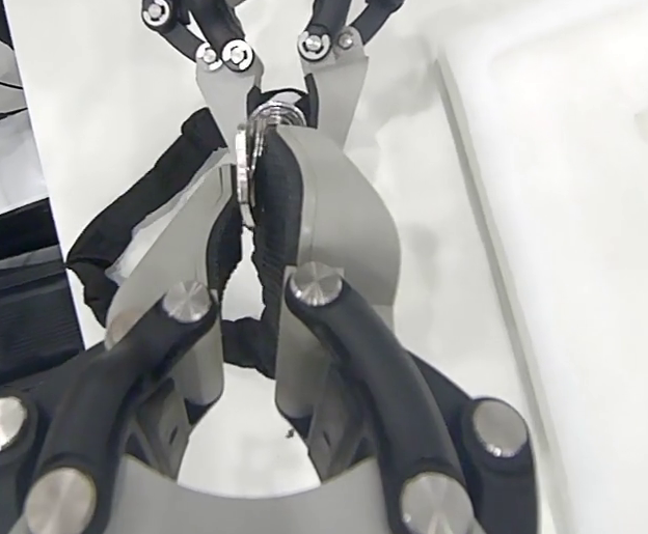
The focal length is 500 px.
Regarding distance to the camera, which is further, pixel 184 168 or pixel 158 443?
pixel 184 168

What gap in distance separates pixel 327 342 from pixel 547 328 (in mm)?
189

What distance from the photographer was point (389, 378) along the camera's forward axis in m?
0.079

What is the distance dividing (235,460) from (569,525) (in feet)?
0.605

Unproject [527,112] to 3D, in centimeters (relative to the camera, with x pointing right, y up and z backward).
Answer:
(9.4, 7.1, -23.0)

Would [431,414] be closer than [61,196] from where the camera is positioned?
Yes

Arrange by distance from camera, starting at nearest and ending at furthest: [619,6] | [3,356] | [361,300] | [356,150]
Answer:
[361,300]
[619,6]
[356,150]
[3,356]

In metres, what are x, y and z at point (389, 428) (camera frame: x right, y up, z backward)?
(0.008, -0.022, -0.074)

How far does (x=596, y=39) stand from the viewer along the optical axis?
8.57 inches

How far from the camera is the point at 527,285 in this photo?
9.59 inches

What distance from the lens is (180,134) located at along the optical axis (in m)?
0.306

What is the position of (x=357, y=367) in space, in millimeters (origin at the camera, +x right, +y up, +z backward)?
(4, -15, -81)

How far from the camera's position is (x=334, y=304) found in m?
0.087

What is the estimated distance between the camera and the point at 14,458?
0.226ft

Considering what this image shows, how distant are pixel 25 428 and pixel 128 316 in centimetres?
2.3

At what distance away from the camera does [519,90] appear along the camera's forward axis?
0.229 meters

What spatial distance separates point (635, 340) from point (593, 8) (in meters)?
0.150

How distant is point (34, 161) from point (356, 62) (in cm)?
58.7

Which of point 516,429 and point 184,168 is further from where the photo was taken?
point 184,168

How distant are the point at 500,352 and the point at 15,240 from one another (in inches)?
26.85

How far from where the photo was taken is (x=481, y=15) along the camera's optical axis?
0.846 feet

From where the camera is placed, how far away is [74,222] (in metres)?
0.332

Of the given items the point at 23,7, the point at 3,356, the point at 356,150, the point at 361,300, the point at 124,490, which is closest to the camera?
the point at 124,490
